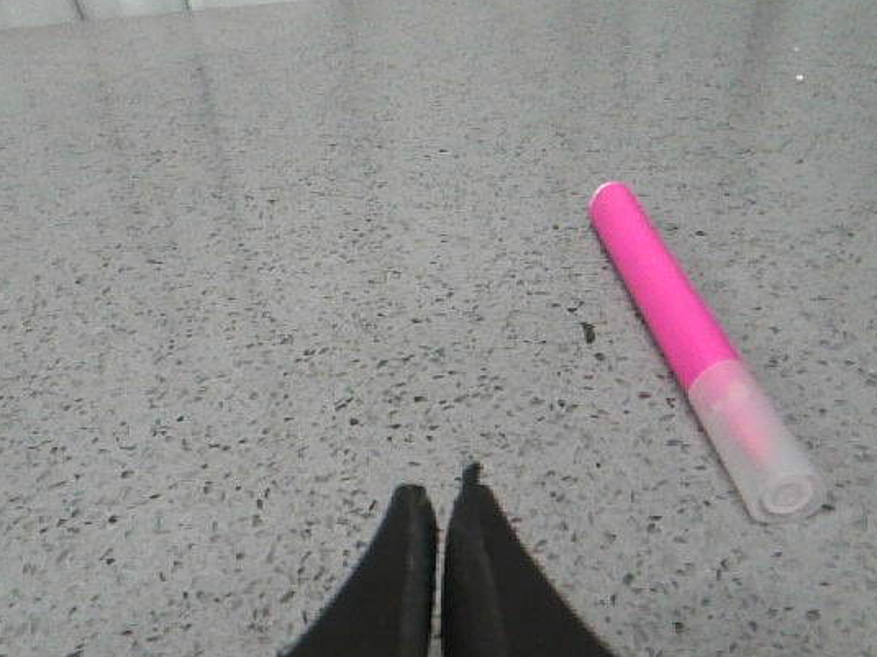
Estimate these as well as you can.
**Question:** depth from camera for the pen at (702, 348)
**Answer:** approx. 19.3cm

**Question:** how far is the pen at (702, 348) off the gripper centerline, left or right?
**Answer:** right: 6.3cm

